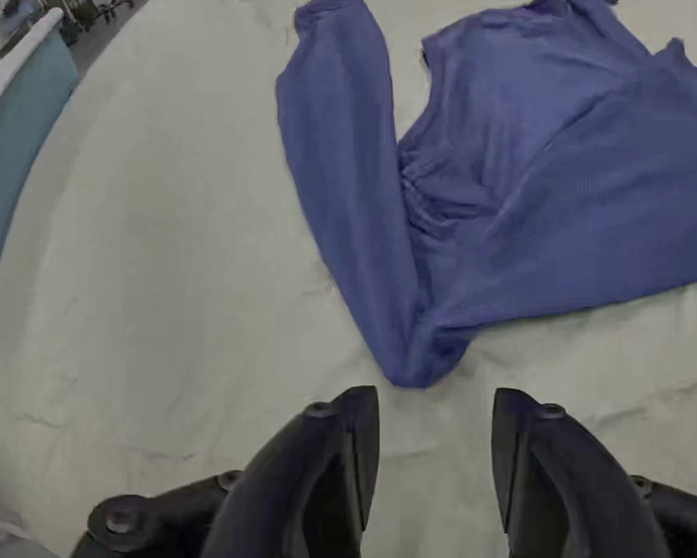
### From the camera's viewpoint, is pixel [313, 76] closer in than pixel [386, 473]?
no

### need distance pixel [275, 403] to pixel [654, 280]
249 mm

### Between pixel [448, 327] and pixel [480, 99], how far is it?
197 mm

